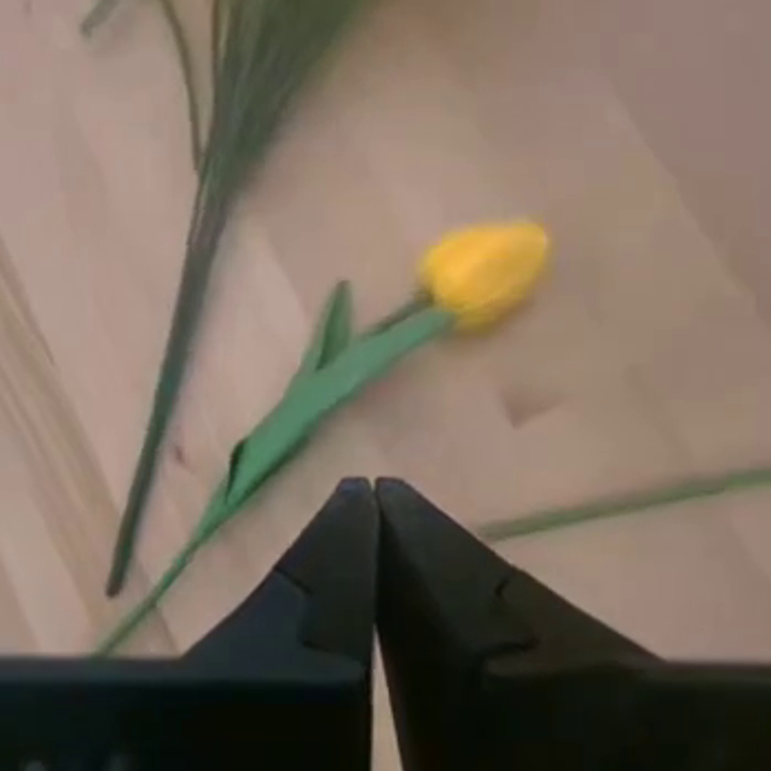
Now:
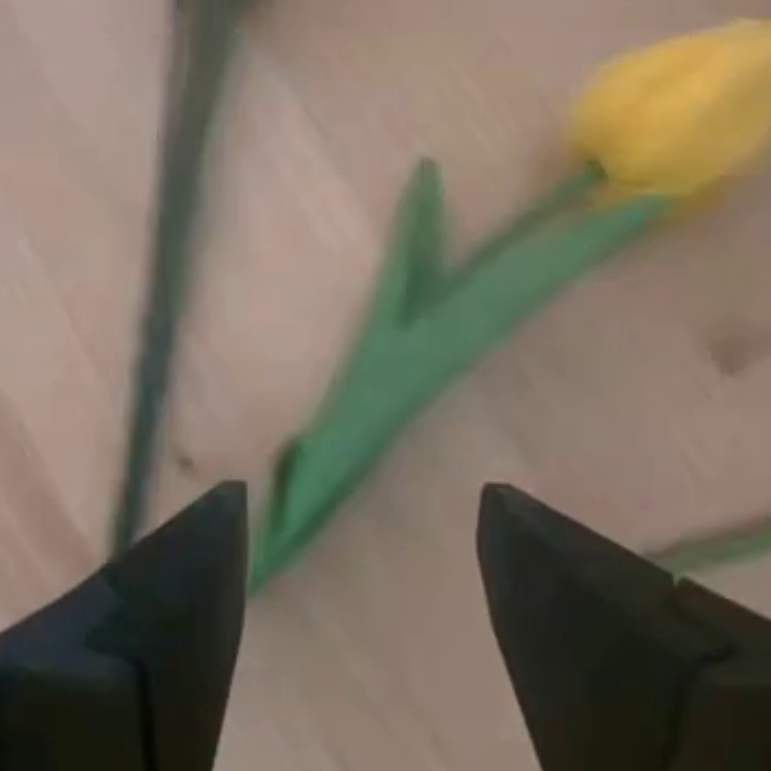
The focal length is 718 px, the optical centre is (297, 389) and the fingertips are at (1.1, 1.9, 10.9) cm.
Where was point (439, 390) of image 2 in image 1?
[338, 416]
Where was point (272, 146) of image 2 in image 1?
[251, 267]
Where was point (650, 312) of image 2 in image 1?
[470, 376]
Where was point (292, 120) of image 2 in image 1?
[265, 253]
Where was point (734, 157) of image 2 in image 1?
[498, 294]
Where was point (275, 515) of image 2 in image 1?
[231, 487]
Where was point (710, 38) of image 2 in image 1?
[486, 226]
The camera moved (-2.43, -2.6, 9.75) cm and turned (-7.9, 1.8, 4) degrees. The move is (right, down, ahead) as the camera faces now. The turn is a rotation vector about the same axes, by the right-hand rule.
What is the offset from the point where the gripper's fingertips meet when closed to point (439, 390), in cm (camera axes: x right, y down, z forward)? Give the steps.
Match in image 1: (338, 416)
Lens distortion: small
Without the rotation = (338, 416) rotated by (7.9, -1.8, -4) degrees = (314, 315)
Disparity in x = 314 - 439 = -125 px
Pixels from centre = 314 - 297 = 17 px
Depth = (focal length · move right - pixels from centre · move ahead) / disparity = (718 · (-2.43) - 17 · 9.75) / (-125) = (-1744.74 - 165.75) / (-125) = -1910.49 / (-125) = 15.3 cm
Right of the camera = (x - centre x) · depth / focal length = (439 - 297) · 15.3 / 718 = 3.0 cm
Down from the camera = (y - centre y) · depth / focal length = (390 - 389) · 15.3 / 718 = 0.0 cm
From the fingertips = (right, down, depth) - fingertips = (3.0, 0.0, 15.3) - (1.1, 1.9, 10.9) = (1.9, -1.9, 4.4) cm
Would closing now pinch that exact spot? no
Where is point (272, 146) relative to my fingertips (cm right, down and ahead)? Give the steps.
Match in image 1: (251, 267)
Lens distortion: small
Without the rotation = (251, 267) rotated by (7.9, -1.8, -4) degrees = (214, 166)
Disparity in x = 214 - 272 = -58 px
Pixels from centre = 214 - 297 = -83 px
Depth = (focal length · move right - pixels from centre · move ahead) / disparity = (718 · (-2.43) - (-83) · 9.75) / (-58) = (-1744.74 - (-809.25)) / (-58) = -935.49 / (-58) = 16.1 cm
Right of the camera = (x - centre x) · depth / focal length = (272 - 297) · 16.1 / 718 = -0.6 cm
Down from the camera = (y - centre y) · depth / focal length = (146 - 389) · 16.1 / 718 = -5.4 cm
From the fingertips = (right, down, depth) - fingertips = (-0.6, -5.4, 16.1) - (1.1, 1.9, 10.9) = (-1.7, -7.3, 5.2) cm
Would closing now pinch that exact spot? no
